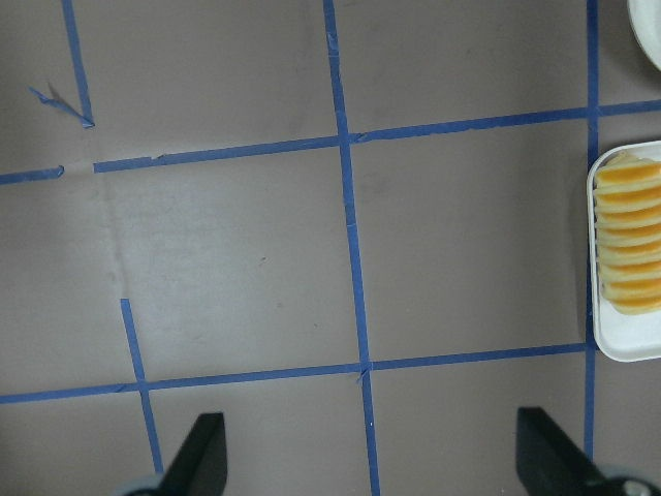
(1) Estimate, in the real 3D scene, the distance from the spot at (x=464, y=314) to the spot at (x=441, y=203).
Solution: 4.7 inches
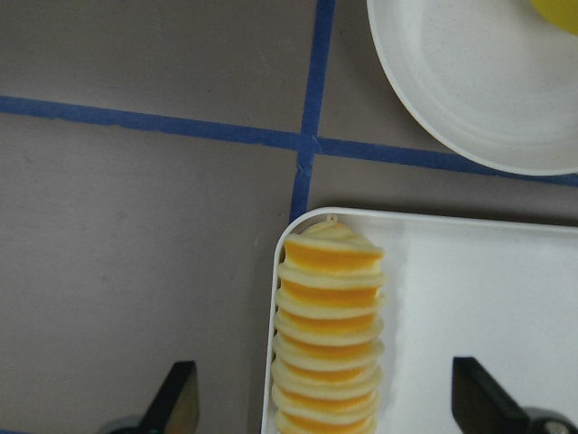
(2) Estimate, in the real 3D scene, the distance from the spot at (x=124, y=255) to the spot at (x=435, y=261).
Solution: 7.8 inches
